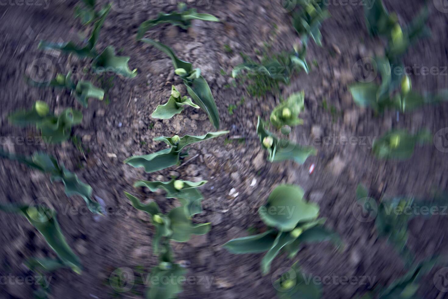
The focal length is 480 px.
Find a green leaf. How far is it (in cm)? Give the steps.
Position in the image: (175, 20)
Edge pixels: (138, 27), (216, 17)
Size in pixels = sqrt((216 - 138)^2 + (27 - 17)^2) = 79 px
Actual size ≈ 15.0 cm
Depth = focal length * actual size / size in pixels = 480 * 15.0 / 79 = 91.1 cm
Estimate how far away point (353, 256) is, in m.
0.942
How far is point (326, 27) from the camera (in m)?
0.952
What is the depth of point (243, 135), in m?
0.949
